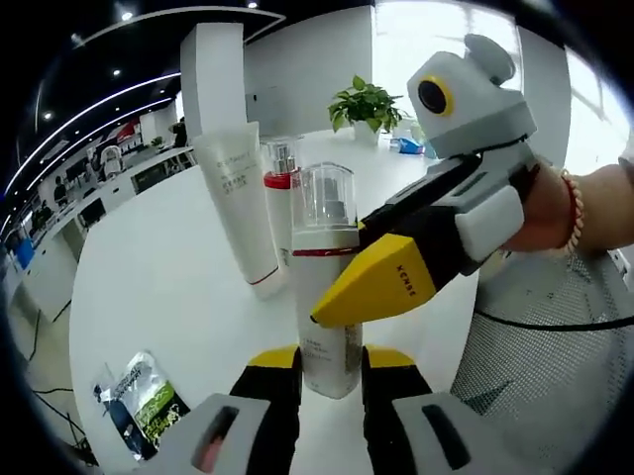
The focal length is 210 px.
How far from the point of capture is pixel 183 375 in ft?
0.495

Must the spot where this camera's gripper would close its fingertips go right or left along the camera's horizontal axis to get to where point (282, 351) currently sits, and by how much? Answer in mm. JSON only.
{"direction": "left", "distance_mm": 19}

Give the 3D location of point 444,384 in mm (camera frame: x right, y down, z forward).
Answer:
(114, 130, 148)

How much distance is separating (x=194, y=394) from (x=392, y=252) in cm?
21.8

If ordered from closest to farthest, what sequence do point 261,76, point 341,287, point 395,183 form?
point 341,287 → point 395,183 → point 261,76

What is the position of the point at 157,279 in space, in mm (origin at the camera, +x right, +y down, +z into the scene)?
(-276, 47, 256)

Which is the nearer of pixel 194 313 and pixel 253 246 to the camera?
pixel 253 246

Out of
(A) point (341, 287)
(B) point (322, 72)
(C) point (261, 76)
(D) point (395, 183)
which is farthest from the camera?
(C) point (261, 76)

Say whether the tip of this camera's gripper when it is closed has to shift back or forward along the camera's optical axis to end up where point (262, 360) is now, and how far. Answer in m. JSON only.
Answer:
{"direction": "back", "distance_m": 0.042}

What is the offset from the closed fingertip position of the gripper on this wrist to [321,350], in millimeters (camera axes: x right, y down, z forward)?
(0, -1, -30)

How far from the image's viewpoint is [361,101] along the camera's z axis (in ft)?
2.672

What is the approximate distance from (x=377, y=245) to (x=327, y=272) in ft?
0.083

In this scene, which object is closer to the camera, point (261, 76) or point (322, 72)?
point (322, 72)

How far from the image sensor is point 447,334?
19.1 centimetres

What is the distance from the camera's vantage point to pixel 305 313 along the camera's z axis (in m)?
0.096

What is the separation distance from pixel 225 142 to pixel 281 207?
9.0 centimetres

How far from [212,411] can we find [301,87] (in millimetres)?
3106

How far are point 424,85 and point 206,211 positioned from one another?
1.571ft

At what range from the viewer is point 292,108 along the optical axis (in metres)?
2.429

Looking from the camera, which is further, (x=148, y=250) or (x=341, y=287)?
(x=148, y=250)

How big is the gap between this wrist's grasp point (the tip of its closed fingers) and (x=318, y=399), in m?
0.084

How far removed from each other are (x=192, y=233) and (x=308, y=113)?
2.719 meters

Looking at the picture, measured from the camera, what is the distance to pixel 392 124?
91.4cm

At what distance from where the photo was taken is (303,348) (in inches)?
3.91

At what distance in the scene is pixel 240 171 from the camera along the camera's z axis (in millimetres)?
152

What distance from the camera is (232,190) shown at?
153 mm

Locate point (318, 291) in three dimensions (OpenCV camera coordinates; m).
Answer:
(-0.004, 0.018, 0.092)
